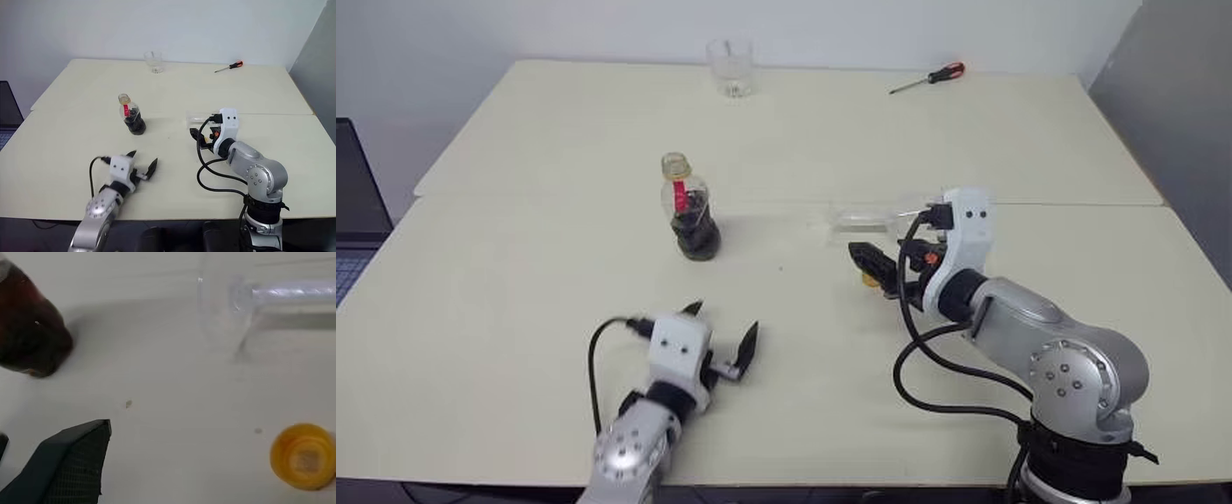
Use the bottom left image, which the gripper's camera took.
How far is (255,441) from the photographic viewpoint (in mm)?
192

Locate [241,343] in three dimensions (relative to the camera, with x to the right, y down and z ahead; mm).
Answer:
(50, -23, 233)

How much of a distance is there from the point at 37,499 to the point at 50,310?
26.2 centimetres

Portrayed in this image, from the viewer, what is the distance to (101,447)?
0.10m

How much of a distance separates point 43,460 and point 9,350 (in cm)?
23.4

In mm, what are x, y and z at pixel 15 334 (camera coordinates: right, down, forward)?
(-119, -33, 280)

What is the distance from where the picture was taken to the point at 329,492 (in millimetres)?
158

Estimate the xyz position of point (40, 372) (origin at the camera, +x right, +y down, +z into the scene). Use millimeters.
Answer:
(-108, -5, 302)

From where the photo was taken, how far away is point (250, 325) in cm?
23.7

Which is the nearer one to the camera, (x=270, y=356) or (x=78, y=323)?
(x=270, y=356)

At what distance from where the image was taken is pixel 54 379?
0.30 m

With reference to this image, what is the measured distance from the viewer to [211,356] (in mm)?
239

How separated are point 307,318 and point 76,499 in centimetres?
19.1

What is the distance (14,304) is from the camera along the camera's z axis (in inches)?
10.86

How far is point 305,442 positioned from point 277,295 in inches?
4.10

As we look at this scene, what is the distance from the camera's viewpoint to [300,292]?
0.21 metres

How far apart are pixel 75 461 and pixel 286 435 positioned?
0.13 meters

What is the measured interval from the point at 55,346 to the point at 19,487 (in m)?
0.25

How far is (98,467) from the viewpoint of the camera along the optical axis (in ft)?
0.30
